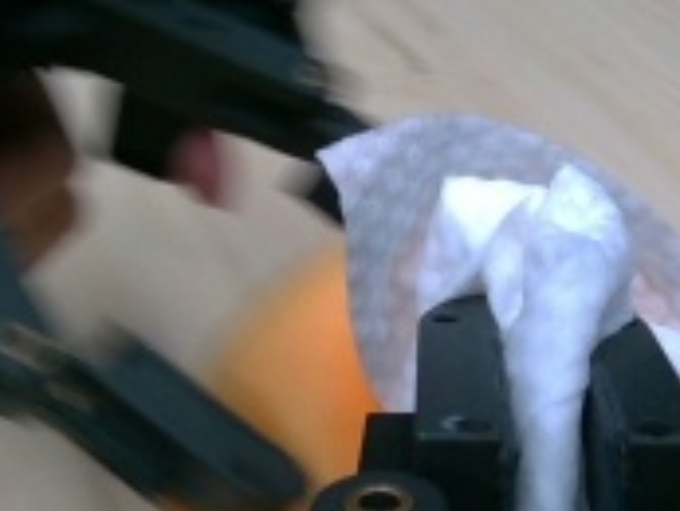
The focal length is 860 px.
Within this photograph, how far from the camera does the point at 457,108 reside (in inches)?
14.33

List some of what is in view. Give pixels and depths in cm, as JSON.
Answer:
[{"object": "white wipe", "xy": [552, 253], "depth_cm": 9.3}]

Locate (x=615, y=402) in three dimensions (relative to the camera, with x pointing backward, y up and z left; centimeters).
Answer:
(-7.6, -1.4, -2.5)

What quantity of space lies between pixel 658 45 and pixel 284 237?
22.1 cm

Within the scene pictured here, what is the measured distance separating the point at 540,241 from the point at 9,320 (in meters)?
0.074

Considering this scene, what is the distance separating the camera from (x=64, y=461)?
0.243 m

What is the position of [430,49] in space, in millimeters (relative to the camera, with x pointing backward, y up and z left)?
(-398, 95, -43)

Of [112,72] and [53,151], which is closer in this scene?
[112,72]

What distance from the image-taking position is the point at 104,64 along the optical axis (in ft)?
0.562

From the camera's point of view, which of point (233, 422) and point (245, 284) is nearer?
point (233, 422)

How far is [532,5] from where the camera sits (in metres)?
0.431

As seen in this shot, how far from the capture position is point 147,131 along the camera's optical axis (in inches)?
7.73

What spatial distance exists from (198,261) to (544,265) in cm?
21.8

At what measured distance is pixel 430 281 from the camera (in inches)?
4.37

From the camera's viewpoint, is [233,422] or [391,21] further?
[391,21]

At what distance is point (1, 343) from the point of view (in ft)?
0.400

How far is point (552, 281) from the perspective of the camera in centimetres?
9.1

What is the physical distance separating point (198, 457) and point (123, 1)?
8.7 cm
